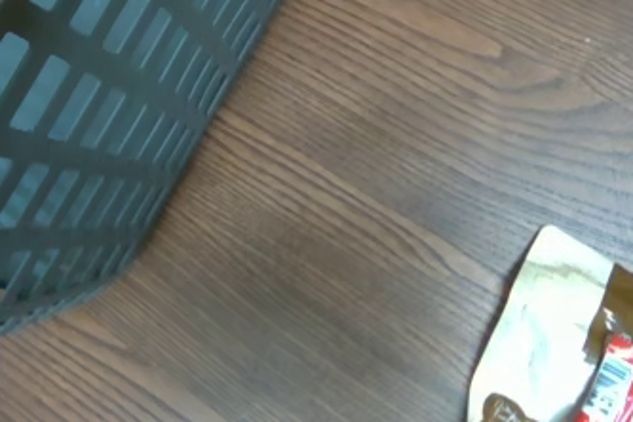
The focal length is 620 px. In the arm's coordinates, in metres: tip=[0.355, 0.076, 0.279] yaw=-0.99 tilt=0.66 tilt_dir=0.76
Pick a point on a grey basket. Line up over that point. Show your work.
Grey basket: at (69, 33)
Where the gripper would land: (373, 284)
Error right in the image ≈ -0.085 m
Error up in the image ≈ 0.084 m
Image right, in the arm's axes = (cos(yaw), sin(yaw)) = (cos(-0.99), sin(-0.99)) = (0.549, -0.836)
Image up, in the arm's axes = (-sin(yaw), cos(yaw)) = (0.836, 0.549)
Move = error right × image right + error up × image up = -0.085 × (0.549, -0.836) + 0.084 × (0.836, 0.549) = (0.024, 0.117) m
Goal = tip + move = (0.355, 0.076) + (0.024, 0.117) = (0.379, 0.193) m
Distance to move = √(0.024² + 0.117²) = 0.119 m
Lined up already (within 0.02 m)? 0.119 ≥ 0.02, so no
